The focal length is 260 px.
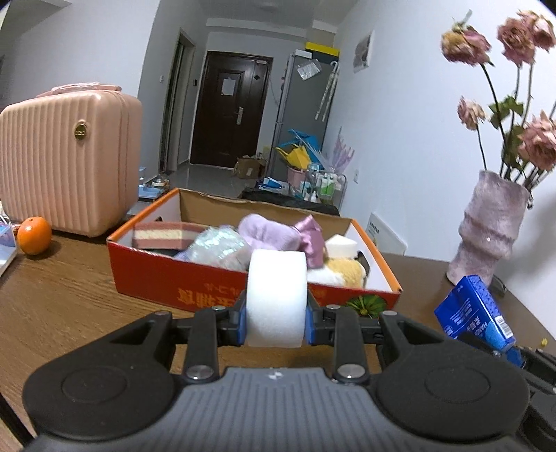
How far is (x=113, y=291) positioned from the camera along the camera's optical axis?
0.265 metres

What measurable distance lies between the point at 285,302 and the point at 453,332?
0.171 meters

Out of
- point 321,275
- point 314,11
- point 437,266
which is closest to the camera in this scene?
point 321,275

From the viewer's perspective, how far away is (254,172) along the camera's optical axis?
4032 mm

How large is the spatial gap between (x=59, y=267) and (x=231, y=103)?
4497 millimetres

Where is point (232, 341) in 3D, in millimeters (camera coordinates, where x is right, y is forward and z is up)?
(-18, 98, -44)

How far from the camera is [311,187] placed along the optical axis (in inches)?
78.62

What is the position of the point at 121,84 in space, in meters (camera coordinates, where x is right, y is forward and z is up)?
(-1.539, 1.935, 1.474)

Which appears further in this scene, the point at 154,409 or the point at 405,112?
the point at 405,112

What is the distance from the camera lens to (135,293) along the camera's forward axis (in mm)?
264

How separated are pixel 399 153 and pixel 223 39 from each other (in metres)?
4.064

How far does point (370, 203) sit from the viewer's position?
1456 mm

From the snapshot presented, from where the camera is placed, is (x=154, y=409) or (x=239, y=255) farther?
(x=239, y=255)

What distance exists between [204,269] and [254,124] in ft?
14.775

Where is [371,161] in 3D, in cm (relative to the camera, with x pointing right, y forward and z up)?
(59.4, 150.4, 44.6)

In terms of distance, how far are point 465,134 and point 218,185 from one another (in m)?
3.136

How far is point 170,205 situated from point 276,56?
4.491 m

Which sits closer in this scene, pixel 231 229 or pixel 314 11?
pixel 231 229

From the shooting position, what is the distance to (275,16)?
2984 mm

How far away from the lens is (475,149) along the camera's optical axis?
64.4 centimetres

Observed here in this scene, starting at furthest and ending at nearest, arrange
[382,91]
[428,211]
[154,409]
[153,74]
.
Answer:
[153,74] → [382,91] → [428,211] → [154,409]

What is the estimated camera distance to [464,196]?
0.708 m

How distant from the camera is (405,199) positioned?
1096 millimetres
